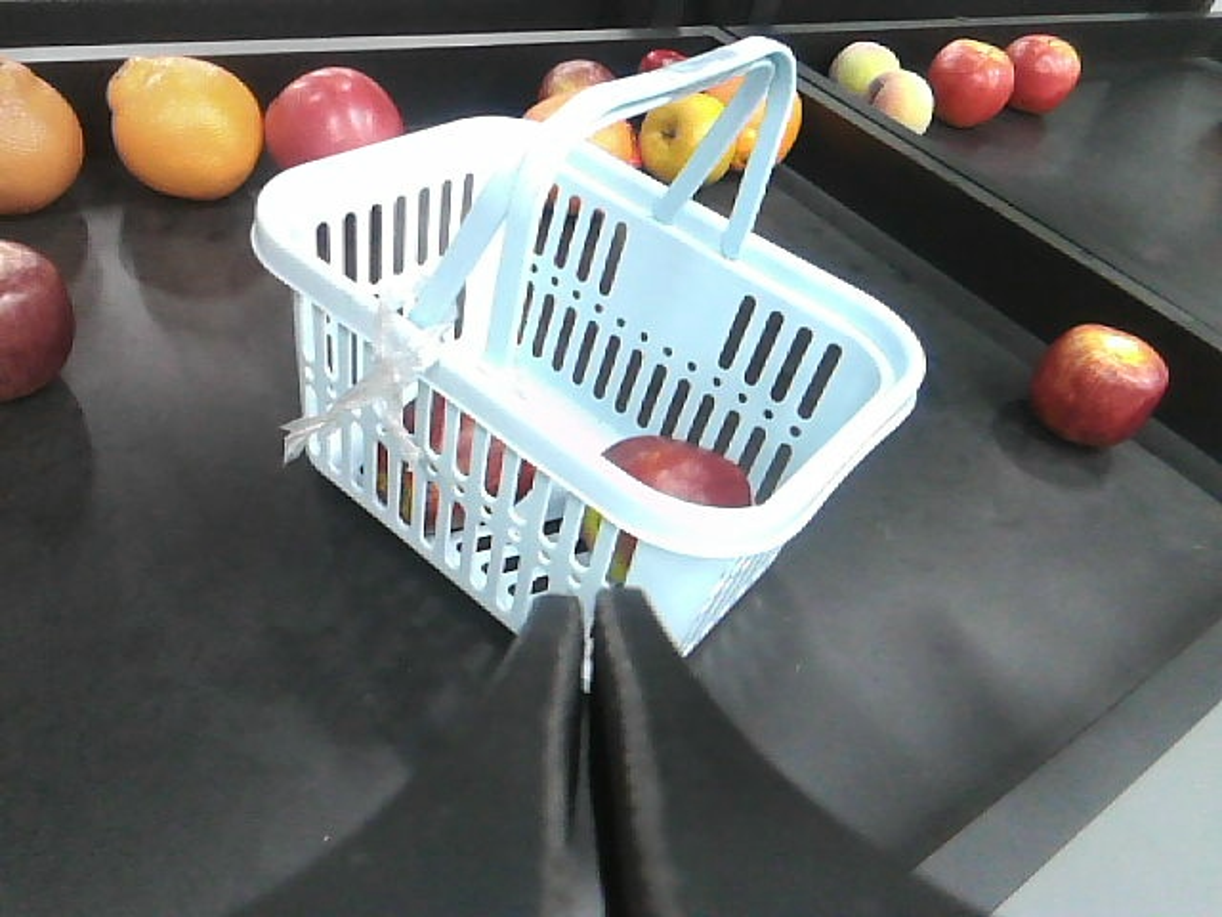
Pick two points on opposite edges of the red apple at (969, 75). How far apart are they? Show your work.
Actual size ≈ 9.6 cm
Endpoints: (969, 39), (969, 125)
Size in the image = 125 - 39 = 86 px
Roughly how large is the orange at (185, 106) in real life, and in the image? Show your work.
Actual size ≈ 9.0 cm
Endpoints: (185, 58), (185, 197)
Size in the image = 197 - 58 = 139 px
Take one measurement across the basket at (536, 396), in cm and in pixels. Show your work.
Actual size ≈ 28.5 cm
Endpoints: (310, 460), (876, 300)
Size in the image = √((876 - 310)² + (460 - 300)²) = 588 px
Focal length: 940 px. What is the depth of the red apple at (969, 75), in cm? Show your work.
Depth = focal length × actual size / size in the image = 940 × 9.6 / 86 = 104.9 cm
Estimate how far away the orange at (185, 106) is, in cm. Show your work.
Depth = focal length × actual size / size in the image = 940 × 9.0 / 139 = 60.9 cm
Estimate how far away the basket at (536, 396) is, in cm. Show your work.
Depth = focal length × actual size / size in the image = 940 × 28.5 / 588 = 45.6 cm
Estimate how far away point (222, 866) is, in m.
0.346
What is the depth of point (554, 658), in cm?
9.5
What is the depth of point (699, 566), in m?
0.347
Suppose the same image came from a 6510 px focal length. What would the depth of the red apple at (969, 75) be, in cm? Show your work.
Depth = focal length × actual size / size in the image = 6510 × 9.6 / 86 = 726.7 cm
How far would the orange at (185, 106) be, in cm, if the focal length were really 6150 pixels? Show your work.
Depth = focal length × actual size / size in the image = 6150 × 9.0 / 139 = 398.2 cm
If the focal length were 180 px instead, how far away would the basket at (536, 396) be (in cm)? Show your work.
Depth = focal length × actual size / size in the image = 180 × 28.5 / 588 = 8.7 cm
